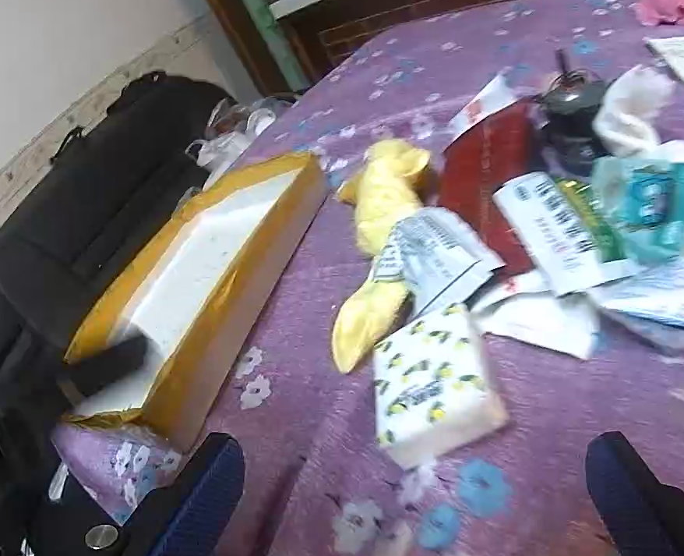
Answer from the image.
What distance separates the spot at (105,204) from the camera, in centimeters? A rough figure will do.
127 cm
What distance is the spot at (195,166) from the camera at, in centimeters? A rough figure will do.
146 cm
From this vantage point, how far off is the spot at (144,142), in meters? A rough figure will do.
1.40 m
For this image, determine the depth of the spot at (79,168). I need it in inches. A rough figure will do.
50 in
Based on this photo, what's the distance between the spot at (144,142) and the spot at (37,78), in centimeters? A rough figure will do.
48 cm
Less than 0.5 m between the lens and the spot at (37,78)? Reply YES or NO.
NO
